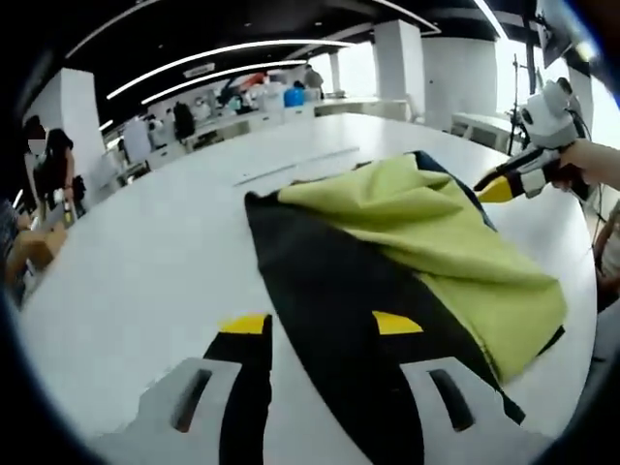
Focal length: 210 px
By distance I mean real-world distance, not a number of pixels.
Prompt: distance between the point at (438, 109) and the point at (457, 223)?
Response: About 486.4 centimeters.

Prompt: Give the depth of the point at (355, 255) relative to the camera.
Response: About 16.4 centimeters.

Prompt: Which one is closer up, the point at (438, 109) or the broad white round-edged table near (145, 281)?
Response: The broad white round-edged table near (145, 281).

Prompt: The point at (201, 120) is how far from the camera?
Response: About 432.0 centimeters.

